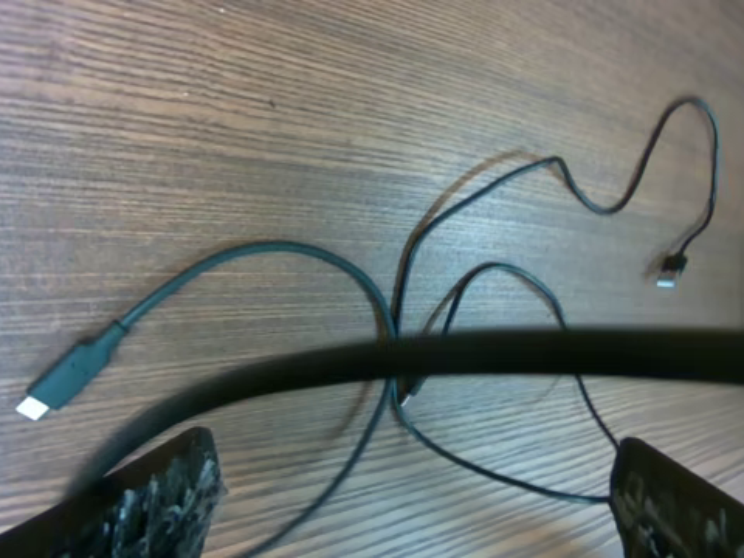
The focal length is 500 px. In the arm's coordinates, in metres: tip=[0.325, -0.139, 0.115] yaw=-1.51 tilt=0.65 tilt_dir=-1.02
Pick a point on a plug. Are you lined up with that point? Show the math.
Plug: at (61, 382)
Spot straight below the gripper: (240, 316)
Error right in the image ≈ -0.061 m
Error up in the image ≈ -0.015 m
Image right, in the arm's axes = (cos(yaw), sin(yaw)) = (cos(-1.51), sin(-1.51)) = (0.061, -0.998)
Image up, in the arm's axes = (-sin(yaw), cos(yaw)) = (0.998, 0.061)
Move = error right · image right + error up · image up = -0.061 · (0.061, -0.998) + (-0.015) · (0.998, 0.061) = (-0.019, 0.060) m
Target = tip + move = (0.325, -0.139) + (-0.019, 0.060) = (0.306, -0.079) m
Length of the move = √((-0.019)² + 0.060²) = 0.063 m
Lined up (within 0.02 m)? 0.063 ≥ 0.02, so no
